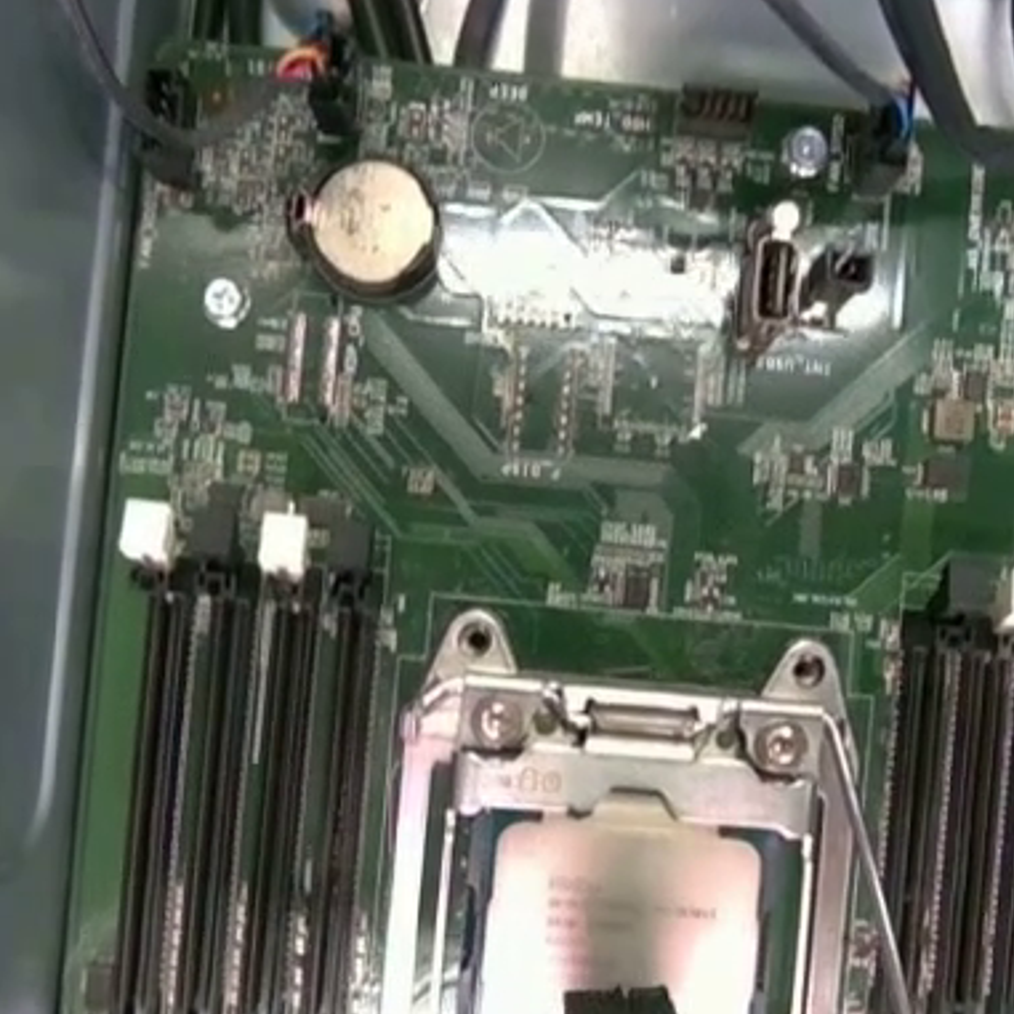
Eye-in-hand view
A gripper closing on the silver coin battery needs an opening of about 24mm.
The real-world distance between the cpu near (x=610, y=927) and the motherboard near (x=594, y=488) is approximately 71mm.
